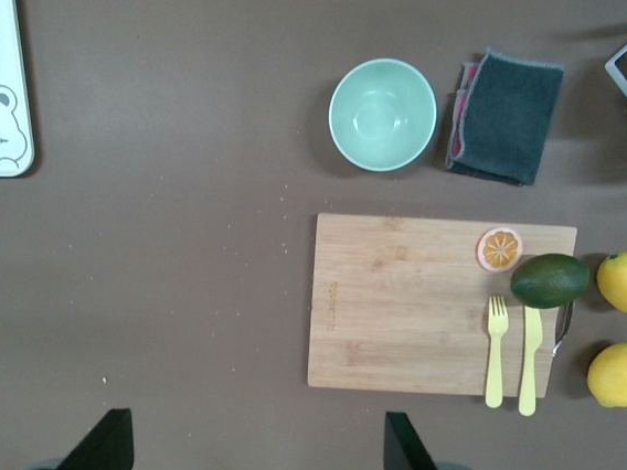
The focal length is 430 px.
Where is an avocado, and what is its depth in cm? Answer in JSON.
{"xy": [549, 280], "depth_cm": 49.1}
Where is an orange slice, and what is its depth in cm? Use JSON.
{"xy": [500, 247], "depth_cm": 53.6}
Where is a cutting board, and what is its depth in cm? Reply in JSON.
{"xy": [402, 289], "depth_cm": 55.5}
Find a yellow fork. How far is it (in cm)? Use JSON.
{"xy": [498, 322], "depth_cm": 55.0}
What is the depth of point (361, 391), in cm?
60.3
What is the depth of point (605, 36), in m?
0.501
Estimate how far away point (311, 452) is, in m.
0.626
